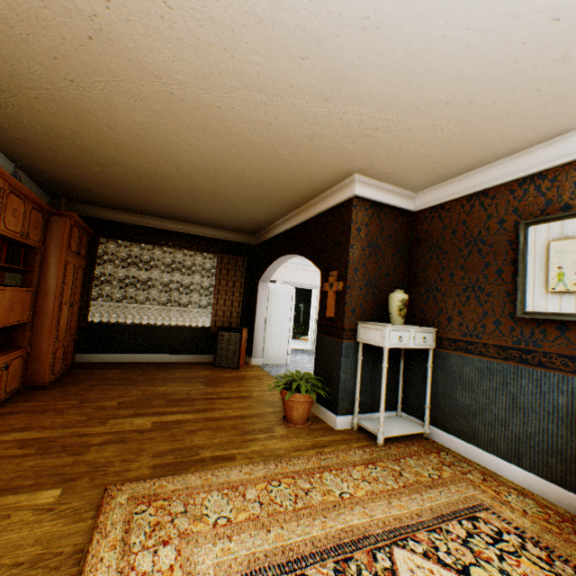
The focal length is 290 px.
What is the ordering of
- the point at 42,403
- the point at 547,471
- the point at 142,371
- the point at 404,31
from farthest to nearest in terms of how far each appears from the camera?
the point at 142,371
the point at 42,403
the point at 547,471
the point at 404,31

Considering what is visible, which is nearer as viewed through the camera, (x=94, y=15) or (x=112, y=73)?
(x=94, y=15)

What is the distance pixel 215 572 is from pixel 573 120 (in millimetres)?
4077

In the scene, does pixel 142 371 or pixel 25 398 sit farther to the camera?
pixel 142 371

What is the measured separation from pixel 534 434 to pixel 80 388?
18.4 feet

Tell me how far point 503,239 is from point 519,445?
2015 millimetres

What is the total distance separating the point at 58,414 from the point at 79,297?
2573 millimetres

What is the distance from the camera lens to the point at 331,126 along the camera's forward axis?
2.72 meters

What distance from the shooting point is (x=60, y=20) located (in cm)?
187

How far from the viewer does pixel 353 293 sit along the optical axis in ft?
12.3

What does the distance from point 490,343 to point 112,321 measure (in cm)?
676

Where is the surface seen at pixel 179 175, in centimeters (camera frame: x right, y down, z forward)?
(-155, -160, 412)

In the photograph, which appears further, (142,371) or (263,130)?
(142,371)

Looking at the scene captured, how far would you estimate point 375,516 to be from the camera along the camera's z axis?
2.07m

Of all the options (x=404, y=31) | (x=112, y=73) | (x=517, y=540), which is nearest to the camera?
(x=404, y=31)

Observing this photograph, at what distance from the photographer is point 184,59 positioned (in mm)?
2098

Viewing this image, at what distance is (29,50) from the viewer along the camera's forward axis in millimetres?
2137

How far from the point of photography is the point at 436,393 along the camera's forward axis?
3559 millimetres

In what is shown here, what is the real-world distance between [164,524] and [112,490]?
0.57m

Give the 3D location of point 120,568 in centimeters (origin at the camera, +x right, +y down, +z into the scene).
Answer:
(-88, 148, 152)

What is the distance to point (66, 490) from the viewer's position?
2109mm

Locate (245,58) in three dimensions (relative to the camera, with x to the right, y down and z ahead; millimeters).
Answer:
(-303, -1628, 2039)

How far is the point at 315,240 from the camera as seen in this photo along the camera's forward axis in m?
4.62
